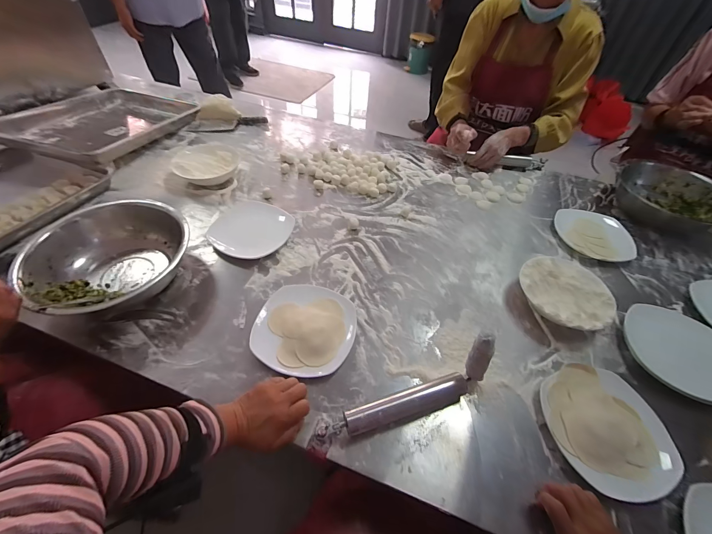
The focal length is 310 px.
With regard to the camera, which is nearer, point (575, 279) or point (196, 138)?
point (575, 279)

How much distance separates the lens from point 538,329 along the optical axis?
62.3cm

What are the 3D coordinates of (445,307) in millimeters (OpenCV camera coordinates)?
(183, 83, 645)

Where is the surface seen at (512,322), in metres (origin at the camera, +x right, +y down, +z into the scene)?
(0.312, 0.111, 0.626)

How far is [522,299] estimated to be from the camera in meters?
0.668

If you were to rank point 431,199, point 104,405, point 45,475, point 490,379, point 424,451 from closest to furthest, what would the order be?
point 45,475 → point 424,451 → point 490,379 → point 104,405 → point 431,199

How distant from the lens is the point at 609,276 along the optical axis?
74.1 centimetres

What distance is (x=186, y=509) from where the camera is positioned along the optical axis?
87.6 cm

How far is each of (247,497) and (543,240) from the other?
1.367m

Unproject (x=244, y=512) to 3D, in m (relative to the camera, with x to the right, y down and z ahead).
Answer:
(-0.423, 0.925, 1.182)

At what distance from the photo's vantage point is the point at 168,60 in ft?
5.682

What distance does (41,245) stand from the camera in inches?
23.05

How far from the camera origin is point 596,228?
79.1cm

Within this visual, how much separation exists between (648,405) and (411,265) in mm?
470

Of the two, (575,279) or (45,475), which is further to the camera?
(575,279)

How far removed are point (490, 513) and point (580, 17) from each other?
1.224m

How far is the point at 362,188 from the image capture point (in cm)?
87.8

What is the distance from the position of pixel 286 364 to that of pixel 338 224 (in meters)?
0.384

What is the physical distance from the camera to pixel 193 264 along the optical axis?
0.685 meters

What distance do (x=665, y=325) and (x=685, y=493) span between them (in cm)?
39.6

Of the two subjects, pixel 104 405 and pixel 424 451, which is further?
pixel 104 405

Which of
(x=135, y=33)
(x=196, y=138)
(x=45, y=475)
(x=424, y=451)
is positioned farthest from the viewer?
(x=135, y=33)

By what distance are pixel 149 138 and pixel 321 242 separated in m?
0.659
